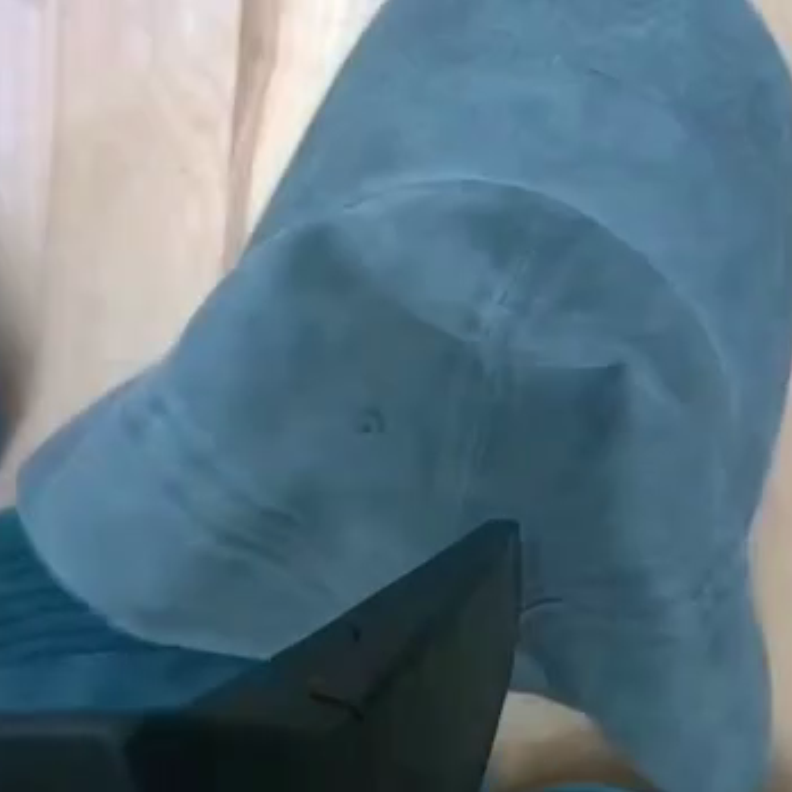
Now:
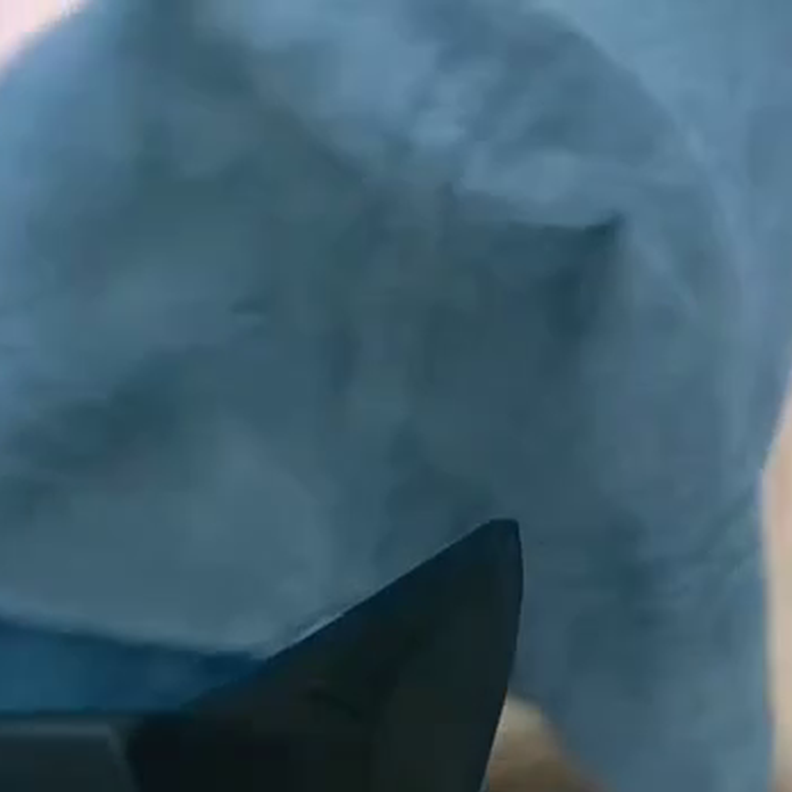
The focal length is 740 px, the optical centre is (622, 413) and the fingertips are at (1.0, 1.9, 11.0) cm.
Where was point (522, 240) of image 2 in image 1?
[557, 376]
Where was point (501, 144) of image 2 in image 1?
[540, 316]
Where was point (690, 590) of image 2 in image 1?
[688, 618]
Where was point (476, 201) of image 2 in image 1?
[517, 353]
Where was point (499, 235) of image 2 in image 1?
[534, 373]
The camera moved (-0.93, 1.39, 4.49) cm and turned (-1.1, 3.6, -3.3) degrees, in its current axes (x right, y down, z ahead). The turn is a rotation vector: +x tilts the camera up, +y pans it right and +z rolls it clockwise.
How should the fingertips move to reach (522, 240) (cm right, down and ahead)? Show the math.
Same point in image 1: (557, 376)
Lens distortion: small
Without the rotation = (557, 376) rotated by (1.1, -3.6, 3.3) degrees = (512, 356)
Parallax in y = 356 - 240 = 116 px
Pixels from centre = 356 - 413 = -57 px
Depth = (focal length * move down - pixels from centre * move ahead) / parallax = (740 * 1.39 - (-57) * 4.49) / 116 = (1028.6 - (-255.93)) / 116 = 1284.53 / 116 = 11.1 cm
Right of the camera = (x - centre x) * depth / focal length = (522 - 622) * 11.1 / 740 = -1.5 cm
Down from the camera = (y - centre y) * depth / focal length = (240 - 413) * 11.1 / 740 = -2.6 cm
Offset = (right, down, depth) - fingertips = (-1.5, -2.6, 11.1) - (1.0, 1.9, 11.0) = (-2.5, -4.5, 0.1) cm
Would the fingertips close on that exact spot? no
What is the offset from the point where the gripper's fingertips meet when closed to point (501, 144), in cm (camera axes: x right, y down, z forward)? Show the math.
Same point in image 1: (540, 316)
Lens distortion: small
Without the rotation = (540, 316) rotated by (1.1, -3.6, 3.3) degrees = (498, 295)
Parallax in y = 295 - 144 = 151 px
Pixels from centre = 295 - 413 = -118 px
Depth = (focal length * move down - pixels from centre * move ahead) / parallax = (740 * 1.39 - (-118) * 4.49) / 151 = (1028.6 - (-529.82)) / 151 = 1558.42 / 151 = 10.3 cm
Right of the camera = (x - centre x) * depth / focal length = (501 - 622) * 10.3 / 740 = -1.7 cm
Down from the camera = (y - centre y) * depth / focal length = (144 - 413) * 10.3 / 740 = -3.7 cm
Offset = (right, down, depth) - fingertips = (-1.7, -3.7, 10.3) - (1.0, 1.9, 11.0) = (-2.7, -5.6, -0.7) cm
Would the fingertips close on that exact spot? no
